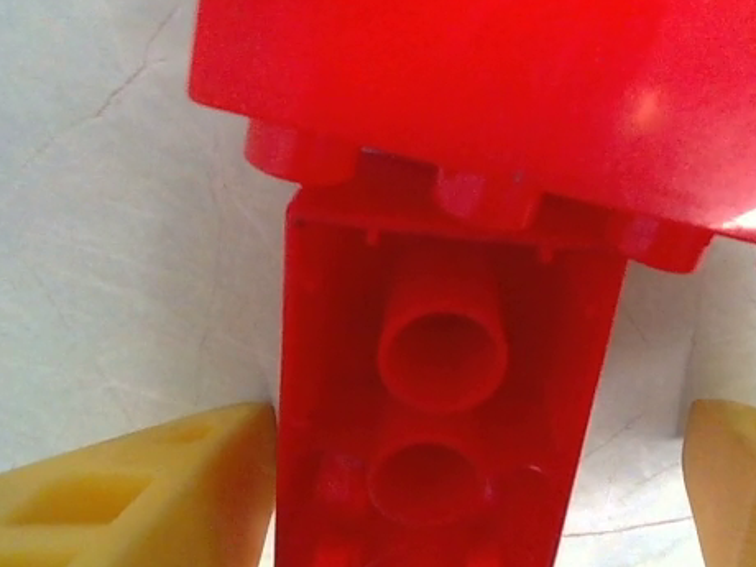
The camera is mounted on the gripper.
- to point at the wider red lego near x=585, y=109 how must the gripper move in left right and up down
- 0.3 in to the right, 2.3 in up
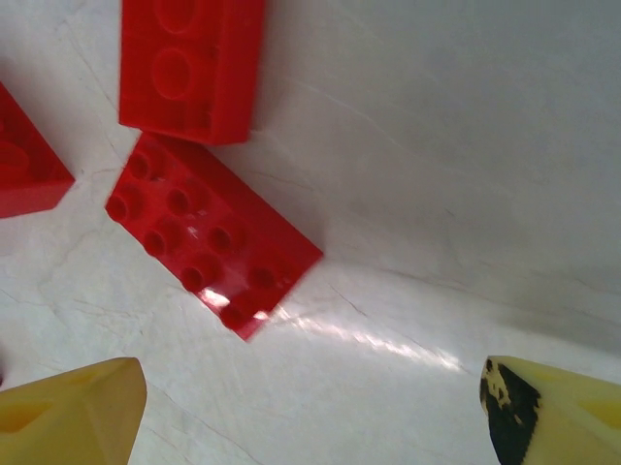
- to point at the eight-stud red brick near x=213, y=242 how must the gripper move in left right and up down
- 1.1 in to the left, 0.9 in up
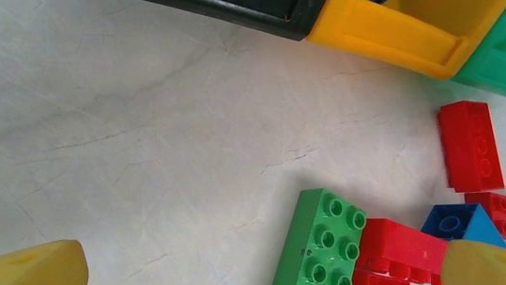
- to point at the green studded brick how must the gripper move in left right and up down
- 1.0 in to the right, 2.4 in down
